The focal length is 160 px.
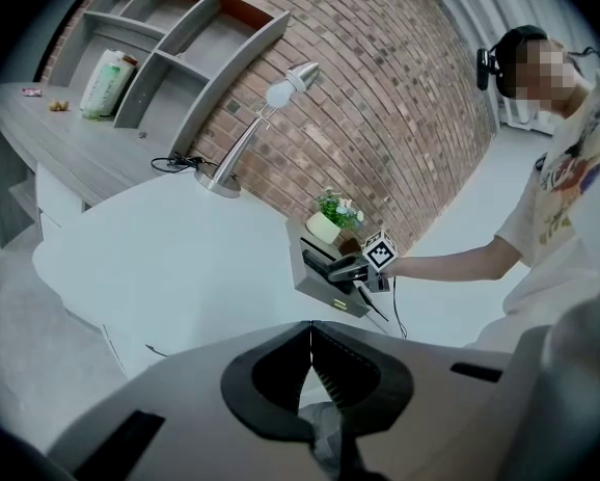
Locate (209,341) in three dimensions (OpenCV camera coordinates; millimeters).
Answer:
(-92, 99, 129)

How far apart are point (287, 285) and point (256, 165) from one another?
493 mm

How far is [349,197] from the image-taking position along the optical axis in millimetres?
728

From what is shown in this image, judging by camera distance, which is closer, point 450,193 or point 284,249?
point 284,249

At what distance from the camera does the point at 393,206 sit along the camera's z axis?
31.71 inches

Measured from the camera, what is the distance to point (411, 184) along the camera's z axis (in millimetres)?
754

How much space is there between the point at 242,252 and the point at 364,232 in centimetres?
74.7

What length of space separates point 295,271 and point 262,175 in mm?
441

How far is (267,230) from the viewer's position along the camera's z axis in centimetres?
45.2

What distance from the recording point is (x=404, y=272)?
0.36m

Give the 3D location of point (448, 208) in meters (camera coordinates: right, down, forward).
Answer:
(1.113, -0.256, 0.895)

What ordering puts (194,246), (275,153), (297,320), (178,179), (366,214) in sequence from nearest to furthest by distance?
1. (194,246)
2. (297,320)
3. (178,179)
4. (275,153)
5. (366,214)

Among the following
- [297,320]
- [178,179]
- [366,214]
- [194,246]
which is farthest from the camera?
[366,214]

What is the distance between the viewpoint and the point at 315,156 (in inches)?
23.77

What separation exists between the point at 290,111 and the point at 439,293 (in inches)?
48.66

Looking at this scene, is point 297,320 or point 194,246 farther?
point 297,320

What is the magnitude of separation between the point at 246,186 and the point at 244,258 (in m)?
0.43

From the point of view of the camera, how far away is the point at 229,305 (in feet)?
0.59

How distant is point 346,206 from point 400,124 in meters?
0.54

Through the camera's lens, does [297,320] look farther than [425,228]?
No

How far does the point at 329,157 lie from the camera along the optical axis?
615 mm

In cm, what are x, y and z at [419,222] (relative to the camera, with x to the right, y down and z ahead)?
(82.6, -13.0, 92.1)

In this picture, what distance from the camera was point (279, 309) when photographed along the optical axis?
23.6cm
